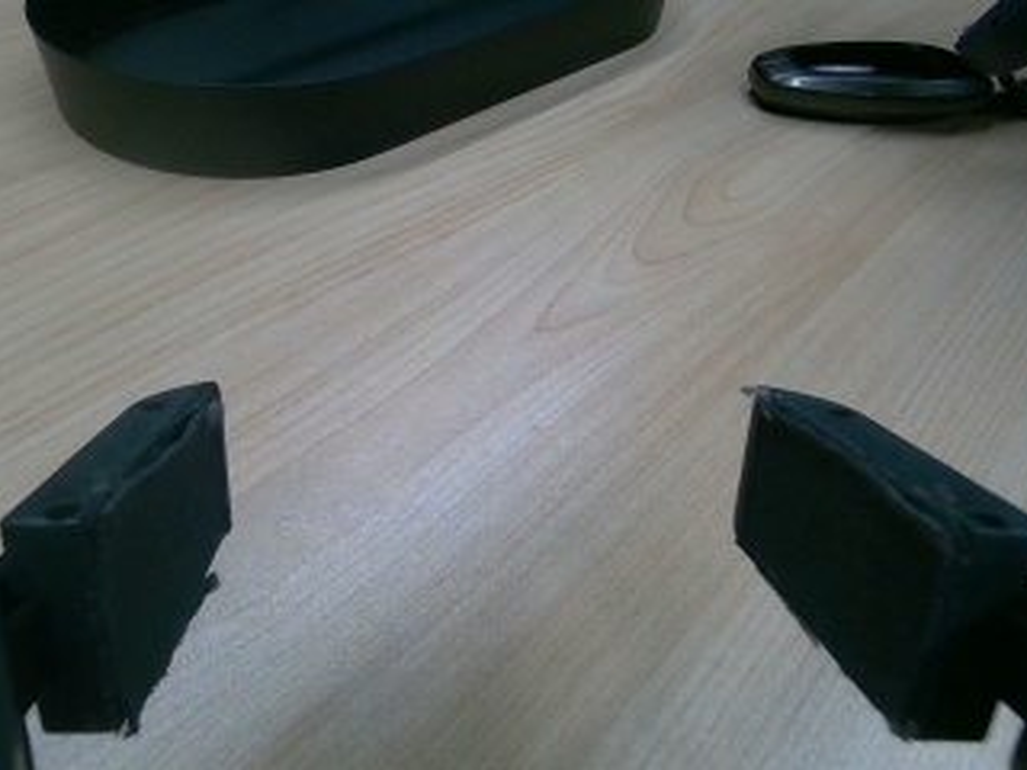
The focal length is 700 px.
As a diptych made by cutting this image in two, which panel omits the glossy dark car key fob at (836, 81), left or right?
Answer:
left
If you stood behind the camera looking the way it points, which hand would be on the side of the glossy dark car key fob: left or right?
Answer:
right
